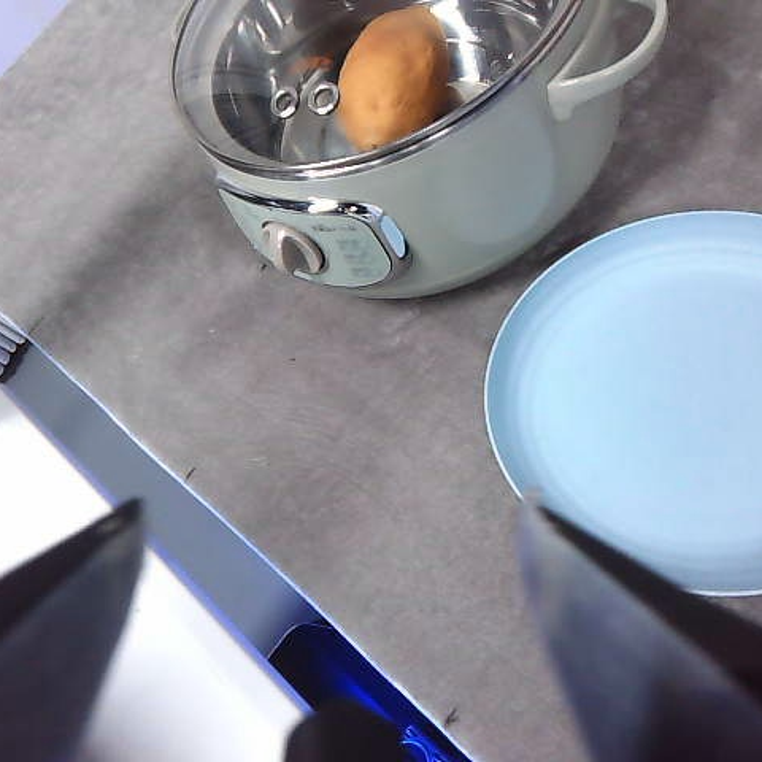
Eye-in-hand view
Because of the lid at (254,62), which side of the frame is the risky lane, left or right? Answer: left
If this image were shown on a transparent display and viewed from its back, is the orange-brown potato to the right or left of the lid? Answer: left
